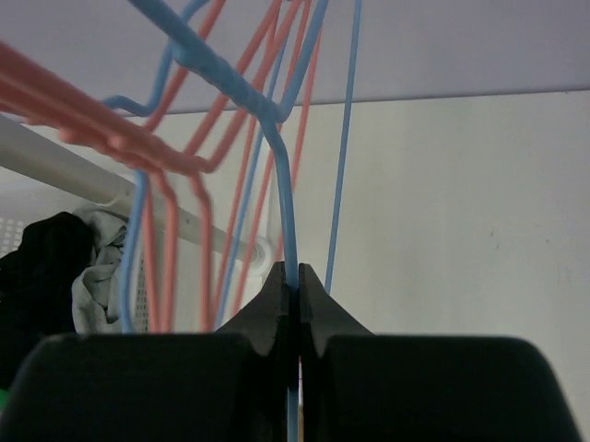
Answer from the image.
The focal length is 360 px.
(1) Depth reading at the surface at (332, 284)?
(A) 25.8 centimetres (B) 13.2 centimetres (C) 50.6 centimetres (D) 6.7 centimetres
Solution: C
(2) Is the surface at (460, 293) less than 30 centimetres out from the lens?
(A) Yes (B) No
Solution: B
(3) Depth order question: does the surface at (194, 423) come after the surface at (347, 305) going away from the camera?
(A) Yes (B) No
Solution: B
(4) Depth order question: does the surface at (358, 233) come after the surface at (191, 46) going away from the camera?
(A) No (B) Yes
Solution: B
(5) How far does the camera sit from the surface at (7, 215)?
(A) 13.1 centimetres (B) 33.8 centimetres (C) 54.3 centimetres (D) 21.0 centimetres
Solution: C
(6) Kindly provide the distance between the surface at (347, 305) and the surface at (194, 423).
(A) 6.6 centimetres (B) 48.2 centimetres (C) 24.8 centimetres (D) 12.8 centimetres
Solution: B
